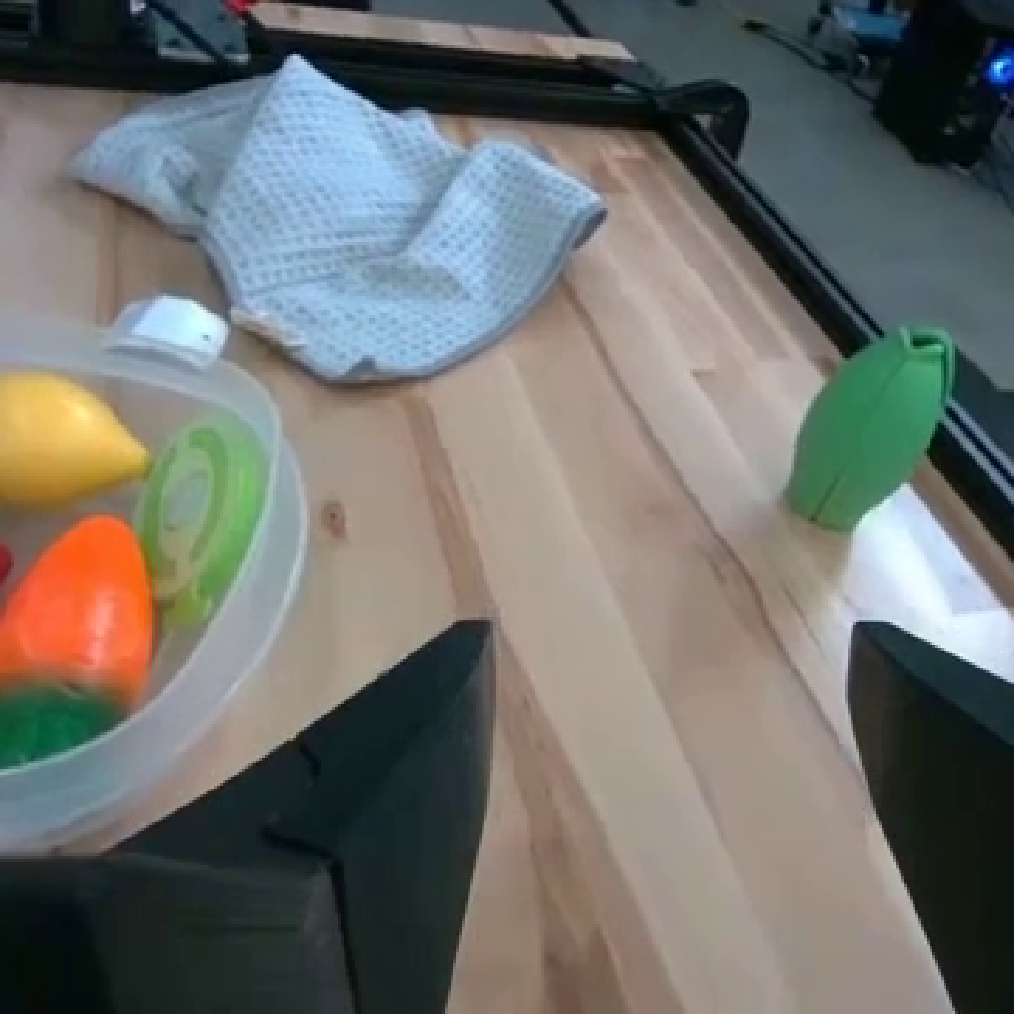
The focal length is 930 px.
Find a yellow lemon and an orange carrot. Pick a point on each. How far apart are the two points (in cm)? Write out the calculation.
Yellow lemon: at (35, 440), depth: about 27.9 cm
Orange carrot: at (71, 632), depth: about 22.7 cm
Difference across the image: about 6.6 cm
Depth difference = 27.9 - 22.7 = 5.2 cm
Distance = sqrt(difference across the image^2 + depth difference^2) = sqrt(6.6^2 + 5.2^2) = 8.4 cm
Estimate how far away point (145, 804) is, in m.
0.25
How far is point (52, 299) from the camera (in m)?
0.39
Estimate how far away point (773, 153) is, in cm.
315.0
